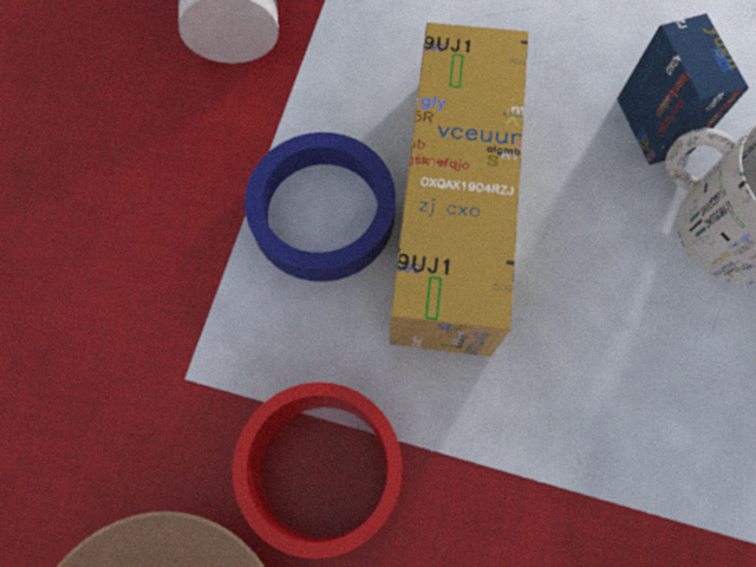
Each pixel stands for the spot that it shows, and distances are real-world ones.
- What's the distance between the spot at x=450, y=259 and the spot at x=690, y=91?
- 17.8 centimeters
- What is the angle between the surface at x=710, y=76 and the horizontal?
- 0°
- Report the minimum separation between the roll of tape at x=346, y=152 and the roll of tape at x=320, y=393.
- 7.5 centimeters
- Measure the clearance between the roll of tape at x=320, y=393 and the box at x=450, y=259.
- 4.2 centimeters
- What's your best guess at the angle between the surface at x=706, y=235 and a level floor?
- 89°
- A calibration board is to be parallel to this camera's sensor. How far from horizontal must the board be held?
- 19°
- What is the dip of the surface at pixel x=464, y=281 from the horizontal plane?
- 0°
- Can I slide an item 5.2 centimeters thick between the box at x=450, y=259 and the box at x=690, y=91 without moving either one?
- yes
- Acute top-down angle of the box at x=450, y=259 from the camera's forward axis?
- 7°
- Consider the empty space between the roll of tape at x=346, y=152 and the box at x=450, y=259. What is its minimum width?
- 0.6 centimeters
